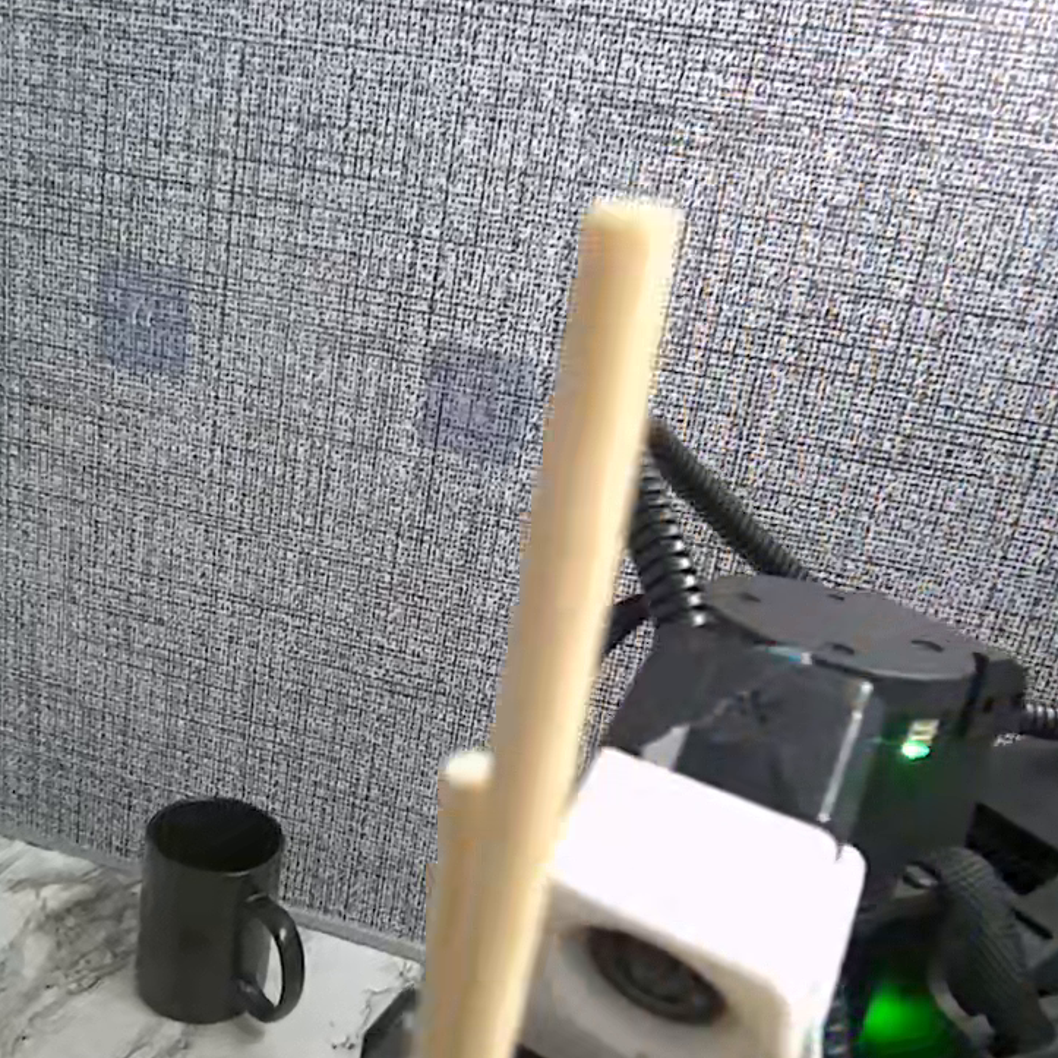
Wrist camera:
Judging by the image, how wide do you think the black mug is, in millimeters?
82 millimeters
